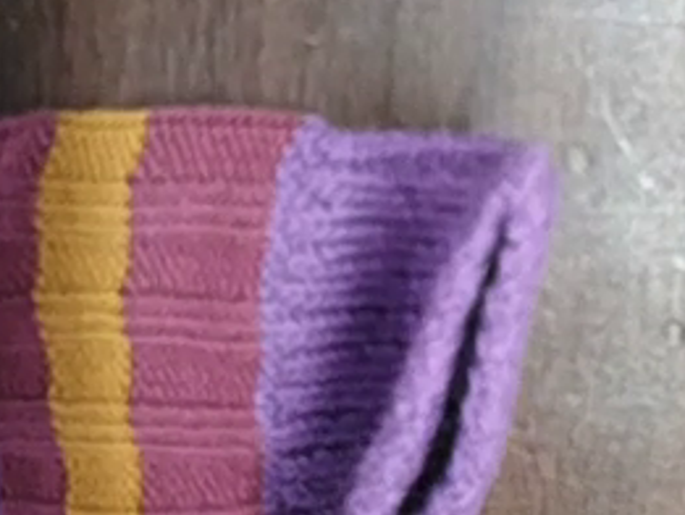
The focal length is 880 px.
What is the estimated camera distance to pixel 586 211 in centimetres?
9.5

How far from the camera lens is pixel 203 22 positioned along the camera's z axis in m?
0.090

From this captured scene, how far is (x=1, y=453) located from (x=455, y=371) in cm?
5.1

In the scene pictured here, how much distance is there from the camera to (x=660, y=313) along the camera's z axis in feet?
0.318

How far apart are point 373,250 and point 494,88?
0.022 m

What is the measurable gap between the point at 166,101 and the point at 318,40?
0.017 meters

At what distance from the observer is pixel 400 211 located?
0.288 feet

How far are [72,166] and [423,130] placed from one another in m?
0.037

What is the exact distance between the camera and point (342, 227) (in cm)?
8.9

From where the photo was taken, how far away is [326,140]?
89 mm

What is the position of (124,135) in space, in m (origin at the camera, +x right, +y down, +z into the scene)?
(-0.022, -0.012, 0.087)

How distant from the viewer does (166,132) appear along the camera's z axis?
8.7 cm

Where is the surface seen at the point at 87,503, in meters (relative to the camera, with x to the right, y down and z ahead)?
(-0.028, 0.027, 0.093)

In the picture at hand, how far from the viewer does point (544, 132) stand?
9.3cm

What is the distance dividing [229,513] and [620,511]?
0.154 ft

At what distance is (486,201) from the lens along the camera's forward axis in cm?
8.5

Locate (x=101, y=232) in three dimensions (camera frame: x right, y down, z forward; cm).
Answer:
(-2.5, -0.2, 8.8)
